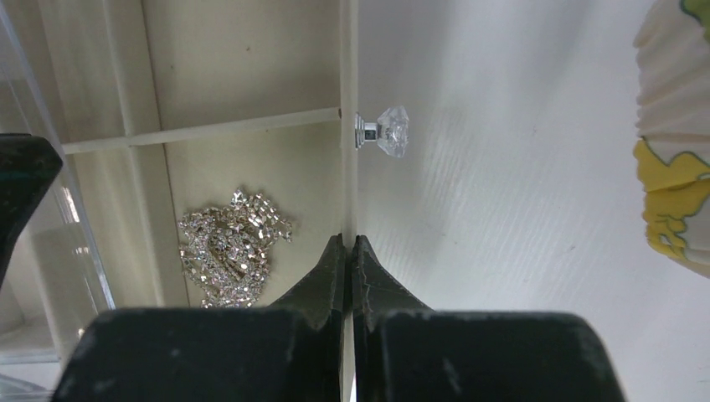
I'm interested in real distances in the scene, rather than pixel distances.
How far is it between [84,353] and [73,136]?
15.5 cm

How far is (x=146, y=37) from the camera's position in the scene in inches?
5.49

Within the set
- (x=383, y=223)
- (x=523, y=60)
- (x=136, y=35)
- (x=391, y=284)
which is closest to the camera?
(x=391, y=284)

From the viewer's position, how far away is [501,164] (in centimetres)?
20.6

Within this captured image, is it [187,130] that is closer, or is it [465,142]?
[187,130]

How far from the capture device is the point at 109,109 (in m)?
0.144

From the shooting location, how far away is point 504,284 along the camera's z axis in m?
0.228

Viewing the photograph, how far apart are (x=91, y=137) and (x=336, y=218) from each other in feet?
0.350

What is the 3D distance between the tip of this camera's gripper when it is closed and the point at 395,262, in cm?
8.9

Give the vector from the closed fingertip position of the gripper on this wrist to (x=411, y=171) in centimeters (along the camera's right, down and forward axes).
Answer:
(3.6, -3.5, 6.3)

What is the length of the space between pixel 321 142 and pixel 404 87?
81 mm

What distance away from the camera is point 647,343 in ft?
0.751

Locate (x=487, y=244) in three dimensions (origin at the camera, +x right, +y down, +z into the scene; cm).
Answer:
(8.2, 2.6, 22.1)

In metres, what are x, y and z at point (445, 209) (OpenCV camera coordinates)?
(0.056, 0.004, 0.218)

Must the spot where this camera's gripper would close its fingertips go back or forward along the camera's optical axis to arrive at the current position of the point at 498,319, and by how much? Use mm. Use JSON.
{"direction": "back", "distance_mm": 116}

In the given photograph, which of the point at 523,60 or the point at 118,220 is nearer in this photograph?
the point at 118,220

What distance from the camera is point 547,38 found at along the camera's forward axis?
0.185m

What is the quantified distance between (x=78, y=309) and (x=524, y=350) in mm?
206

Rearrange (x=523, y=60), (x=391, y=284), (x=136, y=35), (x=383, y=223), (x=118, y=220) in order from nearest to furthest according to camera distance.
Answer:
(x=391, y=284) → (x=136, y=35) → (x=118, y=220) → (x=523, y=60) → (x=383, y=223)

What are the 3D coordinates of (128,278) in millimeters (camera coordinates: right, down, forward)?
(-105, 36, 168)

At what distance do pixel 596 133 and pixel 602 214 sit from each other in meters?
0.048

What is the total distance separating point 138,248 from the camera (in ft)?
0.530

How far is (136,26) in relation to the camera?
13.7cm

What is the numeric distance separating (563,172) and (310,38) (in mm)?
158

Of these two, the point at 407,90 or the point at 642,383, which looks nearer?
the point at 407,90

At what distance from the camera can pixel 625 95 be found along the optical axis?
189mm

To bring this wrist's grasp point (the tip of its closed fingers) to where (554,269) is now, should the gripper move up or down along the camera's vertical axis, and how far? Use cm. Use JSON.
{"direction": "down", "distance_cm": 2.4}
